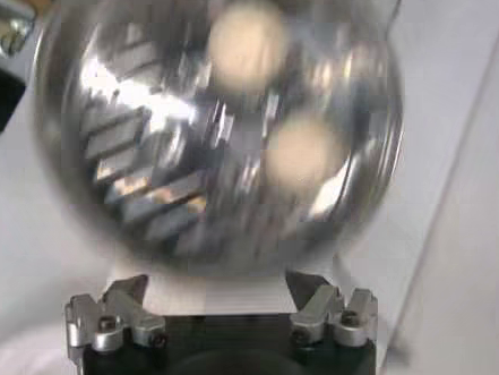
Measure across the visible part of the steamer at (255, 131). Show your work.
Physical size ≈ 28.8 cm
Edges: (37, 131), (401, 131)
Size in pixels = 401 - 37 = 364 px
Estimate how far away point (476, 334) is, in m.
0.523
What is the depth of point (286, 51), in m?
0.330
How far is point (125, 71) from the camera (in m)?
0.356
